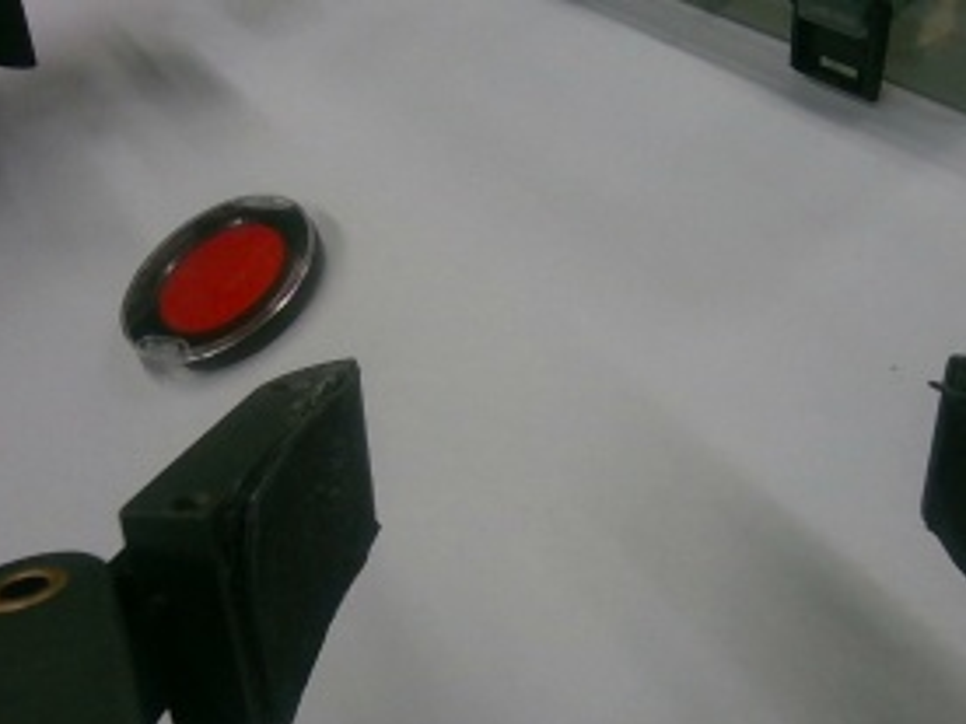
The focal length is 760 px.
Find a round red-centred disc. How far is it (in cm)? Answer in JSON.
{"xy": [225, 271], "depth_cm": 21.8}
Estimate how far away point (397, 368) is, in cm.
19.1
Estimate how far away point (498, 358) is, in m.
0.184
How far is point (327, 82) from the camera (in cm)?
27.7
